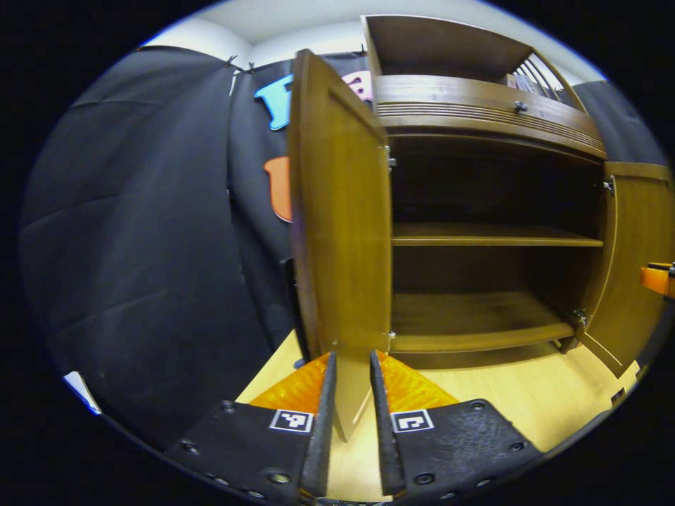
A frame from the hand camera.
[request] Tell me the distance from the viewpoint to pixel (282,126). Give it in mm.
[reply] 714 millimeters
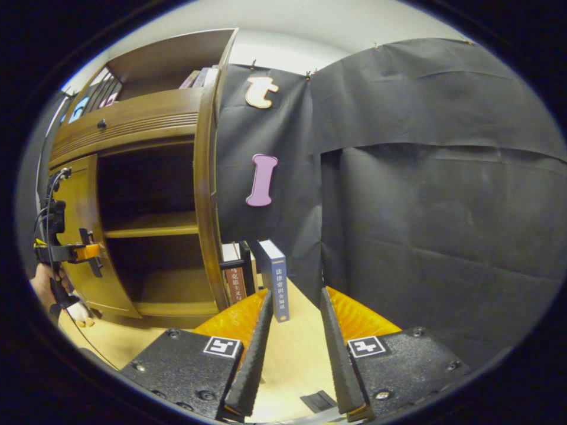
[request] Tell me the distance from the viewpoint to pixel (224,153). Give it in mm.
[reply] 974 millimeters
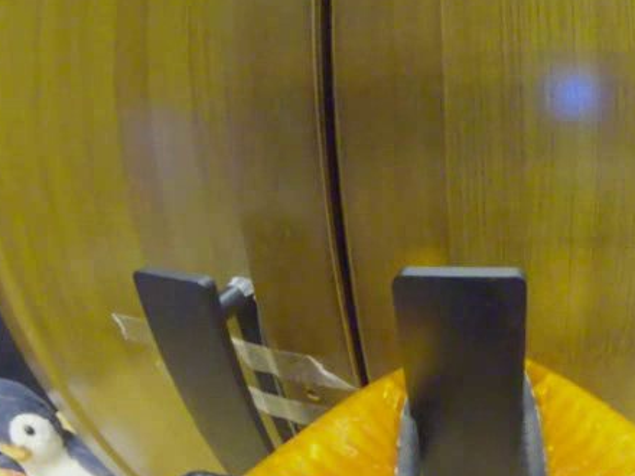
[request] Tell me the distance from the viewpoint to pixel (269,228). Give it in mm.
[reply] 149 millimeters
